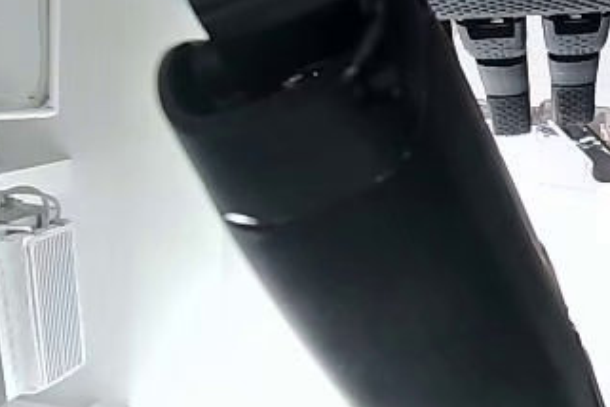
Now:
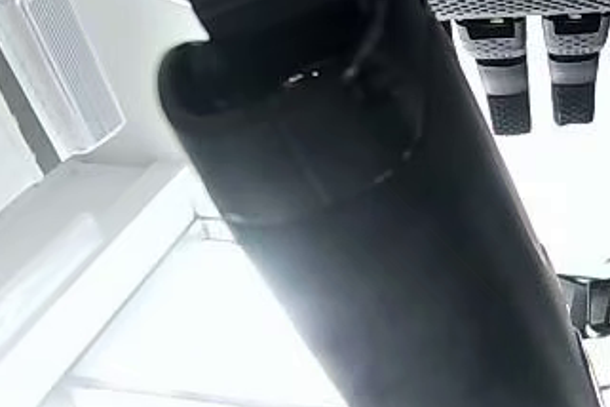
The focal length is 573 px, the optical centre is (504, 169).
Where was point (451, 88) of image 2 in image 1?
on the gripper
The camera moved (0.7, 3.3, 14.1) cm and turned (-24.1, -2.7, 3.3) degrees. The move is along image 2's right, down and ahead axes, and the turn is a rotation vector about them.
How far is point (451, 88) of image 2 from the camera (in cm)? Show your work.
In image 1: it moves with the camera, so can't triangulate
Depth ≈ 6.5 cm
